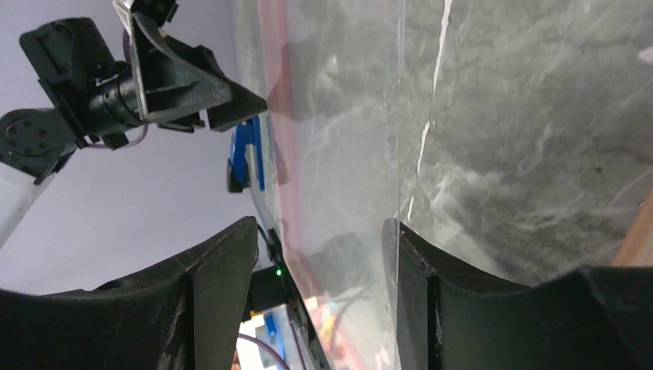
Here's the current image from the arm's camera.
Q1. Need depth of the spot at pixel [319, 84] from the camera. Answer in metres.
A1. 0.259 metres.

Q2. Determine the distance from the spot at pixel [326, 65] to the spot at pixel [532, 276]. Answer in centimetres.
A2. 18.5 centimetres.

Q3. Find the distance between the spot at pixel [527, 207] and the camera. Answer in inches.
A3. 4.4 inches.

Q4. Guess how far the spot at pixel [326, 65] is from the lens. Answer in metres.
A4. 0.239 metres.

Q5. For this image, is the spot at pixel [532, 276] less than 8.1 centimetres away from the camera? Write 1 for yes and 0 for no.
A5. 0

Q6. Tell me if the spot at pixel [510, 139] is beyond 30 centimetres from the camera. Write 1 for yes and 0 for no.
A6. 0

